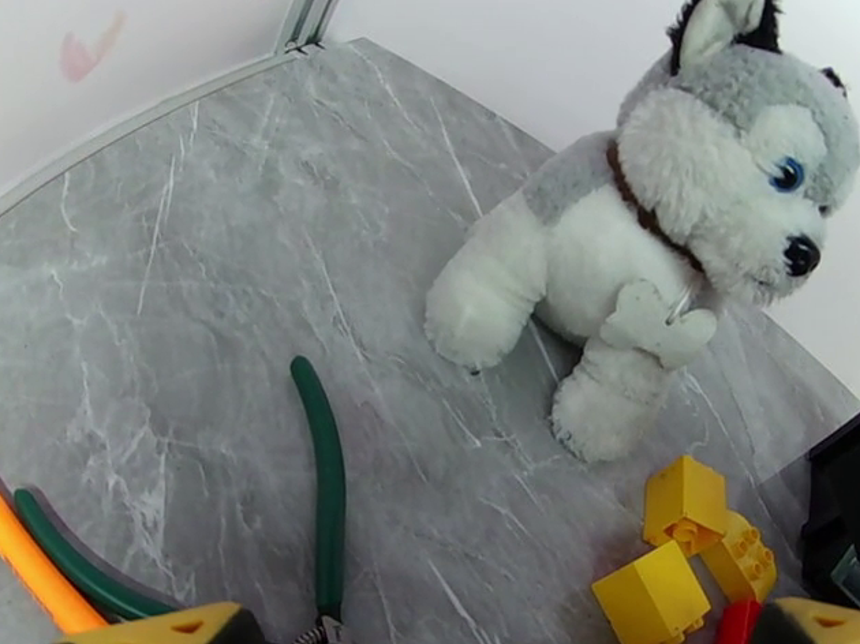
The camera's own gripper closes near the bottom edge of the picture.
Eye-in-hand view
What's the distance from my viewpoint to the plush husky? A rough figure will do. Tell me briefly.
Somewhere near 207 millimetres.
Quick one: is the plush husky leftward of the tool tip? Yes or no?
no
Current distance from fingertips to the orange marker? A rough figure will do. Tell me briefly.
I'd put it at 144 millimetres.
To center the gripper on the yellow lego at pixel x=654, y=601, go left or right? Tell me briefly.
Right for the yellow lego at pixel x=654, y=601.
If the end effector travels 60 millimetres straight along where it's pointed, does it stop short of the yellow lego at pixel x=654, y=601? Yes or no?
yes
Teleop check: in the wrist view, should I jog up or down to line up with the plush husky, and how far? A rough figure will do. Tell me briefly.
Target offset 40 millimetres up.
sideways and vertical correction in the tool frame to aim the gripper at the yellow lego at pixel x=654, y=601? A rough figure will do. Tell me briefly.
Move 59 millimetres right and 106 millimetres down.
